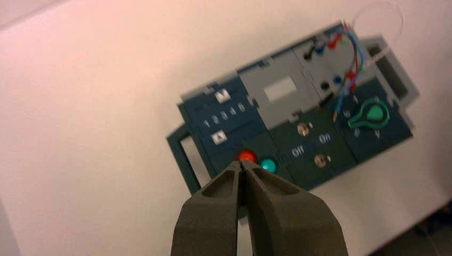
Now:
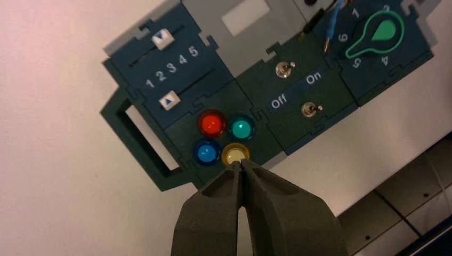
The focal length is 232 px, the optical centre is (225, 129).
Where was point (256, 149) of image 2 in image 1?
hidden
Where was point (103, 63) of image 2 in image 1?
[178, 105]
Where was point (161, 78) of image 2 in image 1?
[215, 120]
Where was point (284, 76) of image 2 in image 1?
[303, 133]
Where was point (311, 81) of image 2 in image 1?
[322, 140]
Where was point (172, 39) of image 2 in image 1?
[229, 97]
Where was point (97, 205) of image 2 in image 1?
[129, 221]
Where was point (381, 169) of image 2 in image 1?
[381, 229]
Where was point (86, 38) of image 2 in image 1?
[159, 89]
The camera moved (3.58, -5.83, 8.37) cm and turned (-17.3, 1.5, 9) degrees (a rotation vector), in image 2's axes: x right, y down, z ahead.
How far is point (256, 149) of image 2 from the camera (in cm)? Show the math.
In image 1: hidden, so can't triangulate
Depth ≈ 26.7 cm
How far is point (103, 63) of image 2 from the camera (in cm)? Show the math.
In image 1: (178, 105)
Lens distortion: small
Without the rotation = (178, 105) rotated by (17.3, -1.5, -9) degrees = (158, 39)
Disparity in x = 158 - 103 = 55 px
Pixels from centre = 158 - 225 = -67 px
Depth = (focal length × move right - pixels from centre × move ahead) / disparity = (232 × 3.58 - (-67) × 8.37) / 55 = (830.56 - (-560.79)) / 55 = 1391.35 / 55 = 25.3 cm
